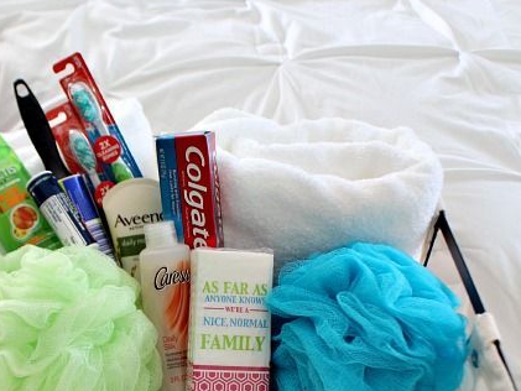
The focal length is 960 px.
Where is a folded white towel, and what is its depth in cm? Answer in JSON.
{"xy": [321, 184], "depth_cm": 71.1}
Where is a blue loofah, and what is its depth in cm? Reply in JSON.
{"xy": [364, 338], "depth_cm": 65.2}
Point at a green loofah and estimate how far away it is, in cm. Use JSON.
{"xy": [56, 337], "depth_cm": 65.6}
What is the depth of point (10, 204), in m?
0.772
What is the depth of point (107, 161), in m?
0.793
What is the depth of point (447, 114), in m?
0.979
